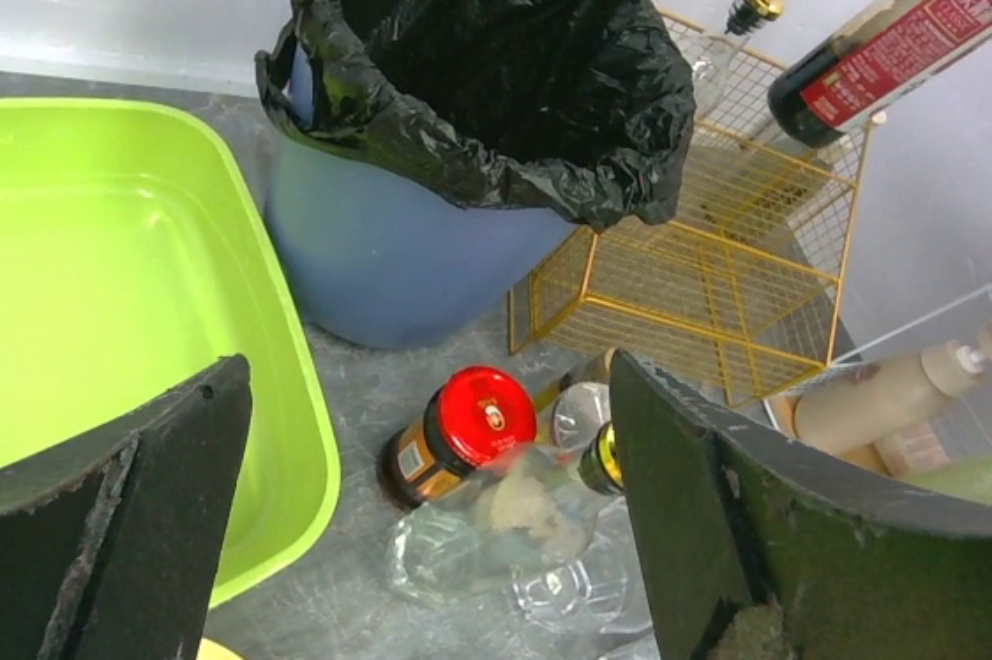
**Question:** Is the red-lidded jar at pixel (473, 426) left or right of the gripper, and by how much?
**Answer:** 1.0 in to the right.

